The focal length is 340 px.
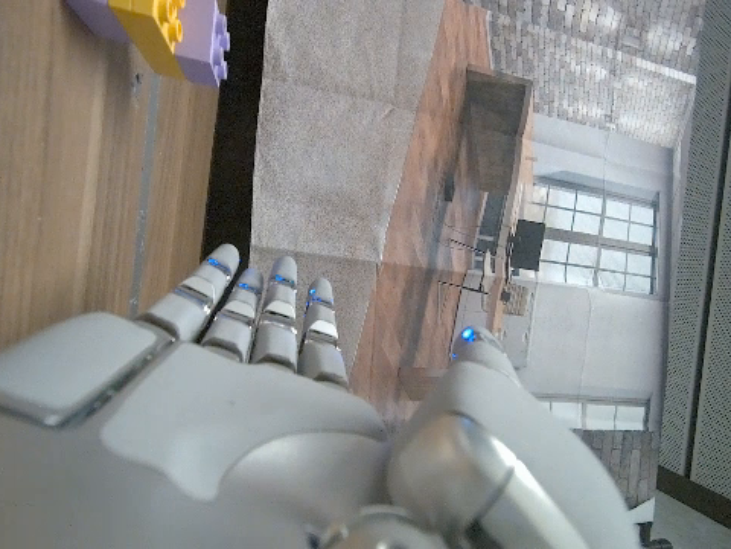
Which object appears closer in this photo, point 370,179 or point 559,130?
point 370,179

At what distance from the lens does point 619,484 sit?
2.211ft

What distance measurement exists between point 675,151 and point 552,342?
0.409 metres

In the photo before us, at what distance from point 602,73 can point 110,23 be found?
2.435ft

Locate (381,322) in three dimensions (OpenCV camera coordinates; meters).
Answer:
(0.023, 0.070, 0.531)

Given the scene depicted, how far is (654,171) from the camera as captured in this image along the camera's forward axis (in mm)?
671

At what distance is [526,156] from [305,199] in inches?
14.89

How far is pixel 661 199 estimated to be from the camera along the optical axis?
678mm

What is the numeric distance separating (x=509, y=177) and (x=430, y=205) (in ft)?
0.487

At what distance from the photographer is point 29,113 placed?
0.411 ft

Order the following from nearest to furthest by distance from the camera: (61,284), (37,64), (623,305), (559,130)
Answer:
(37,64) → (61,284) → (559,130) → (623,305)

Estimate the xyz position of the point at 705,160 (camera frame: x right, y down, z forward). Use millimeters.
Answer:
(1120, -346, 1228)

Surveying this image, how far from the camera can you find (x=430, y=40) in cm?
54.0

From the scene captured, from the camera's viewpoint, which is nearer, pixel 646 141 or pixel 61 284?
pixel 61 284

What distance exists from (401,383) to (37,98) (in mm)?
510

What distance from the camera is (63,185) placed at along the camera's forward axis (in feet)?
0.496

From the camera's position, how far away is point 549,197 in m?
0.609

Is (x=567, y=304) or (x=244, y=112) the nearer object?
(x=244, y=112)

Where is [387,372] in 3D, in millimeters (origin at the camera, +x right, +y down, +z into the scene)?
(33, 145, 536)

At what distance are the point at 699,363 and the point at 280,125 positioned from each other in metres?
1.506

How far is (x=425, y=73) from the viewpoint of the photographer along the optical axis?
0.540 meters

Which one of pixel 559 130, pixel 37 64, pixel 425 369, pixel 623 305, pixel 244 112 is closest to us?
pixel 37 64

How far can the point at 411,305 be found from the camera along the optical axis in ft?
1.786
